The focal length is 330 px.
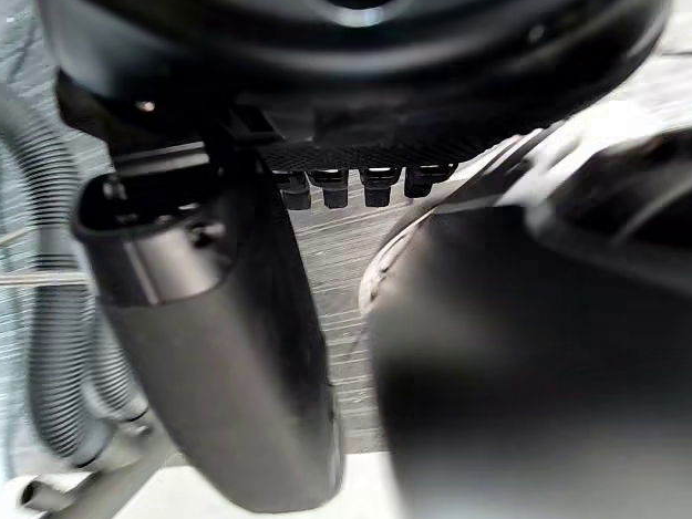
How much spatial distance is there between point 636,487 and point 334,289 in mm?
598

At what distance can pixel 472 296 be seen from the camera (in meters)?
0.134

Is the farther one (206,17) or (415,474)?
(415,474)

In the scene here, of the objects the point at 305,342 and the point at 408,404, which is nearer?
the point at 305,342

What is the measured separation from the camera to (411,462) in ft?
0.289

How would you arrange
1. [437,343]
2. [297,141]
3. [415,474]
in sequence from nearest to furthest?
[297,141], [415,474], [437,343]

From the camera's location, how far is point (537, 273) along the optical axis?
0.128 meters

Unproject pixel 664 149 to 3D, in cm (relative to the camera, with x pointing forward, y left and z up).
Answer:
(15.6, -15.2, 5.2)

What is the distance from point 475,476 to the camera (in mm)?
79

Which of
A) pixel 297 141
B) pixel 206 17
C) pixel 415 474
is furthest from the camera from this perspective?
pixel 415 474

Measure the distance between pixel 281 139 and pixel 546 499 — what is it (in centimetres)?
9.1

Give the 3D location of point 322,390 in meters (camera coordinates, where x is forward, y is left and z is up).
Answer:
(0.075, 0.005, -0.030)

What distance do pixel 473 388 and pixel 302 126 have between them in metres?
0.086

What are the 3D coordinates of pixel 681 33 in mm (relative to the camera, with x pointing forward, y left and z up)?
(478, -504, 339)

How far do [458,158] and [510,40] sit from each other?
37mm

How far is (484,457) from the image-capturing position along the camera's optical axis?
8.1cm

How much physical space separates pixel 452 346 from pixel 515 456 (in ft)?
0.136

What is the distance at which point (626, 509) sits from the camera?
6.2cm

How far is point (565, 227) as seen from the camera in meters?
0.145

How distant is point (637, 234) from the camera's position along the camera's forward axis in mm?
119

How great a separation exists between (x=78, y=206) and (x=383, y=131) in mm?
47

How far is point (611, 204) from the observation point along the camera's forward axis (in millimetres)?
140

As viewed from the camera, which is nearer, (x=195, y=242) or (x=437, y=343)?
(x=195, y=242)
